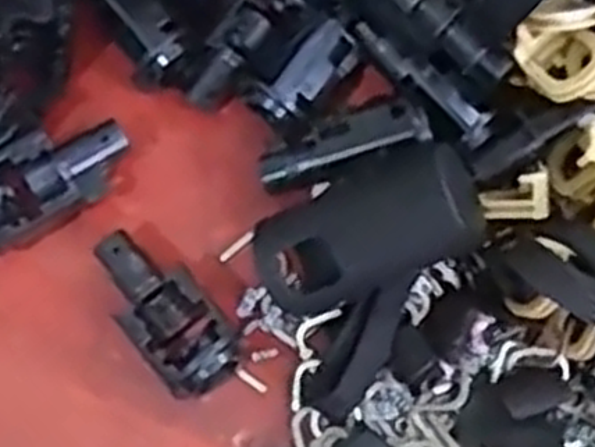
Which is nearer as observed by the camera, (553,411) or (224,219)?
(553,411)

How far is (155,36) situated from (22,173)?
0.191 feet

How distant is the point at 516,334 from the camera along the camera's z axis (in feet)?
1.009

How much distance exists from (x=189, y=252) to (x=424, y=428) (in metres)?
0.091

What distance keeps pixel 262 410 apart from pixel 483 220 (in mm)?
88

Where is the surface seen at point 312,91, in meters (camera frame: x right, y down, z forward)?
(0.005, -0.041, 0.315)

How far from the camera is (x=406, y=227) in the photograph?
283mm

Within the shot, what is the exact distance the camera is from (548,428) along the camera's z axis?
290 mm

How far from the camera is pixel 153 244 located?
1.066 ft

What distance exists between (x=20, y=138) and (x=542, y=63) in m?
0.158

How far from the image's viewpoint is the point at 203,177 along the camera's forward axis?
0.331m

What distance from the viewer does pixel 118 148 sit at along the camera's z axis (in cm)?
31.8

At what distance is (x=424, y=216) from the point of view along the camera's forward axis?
0.282 metres

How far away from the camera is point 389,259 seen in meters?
0.285

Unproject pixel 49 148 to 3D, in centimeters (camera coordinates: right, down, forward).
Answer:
(-7.6, -2.3, 31.8)

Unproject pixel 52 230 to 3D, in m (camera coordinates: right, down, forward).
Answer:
(-0.077, 0.002, 0.329)

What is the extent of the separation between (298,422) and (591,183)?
0.113 metres

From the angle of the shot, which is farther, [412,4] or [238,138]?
[238,138]

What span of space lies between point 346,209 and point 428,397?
2.47 inches

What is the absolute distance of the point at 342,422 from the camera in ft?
0.998
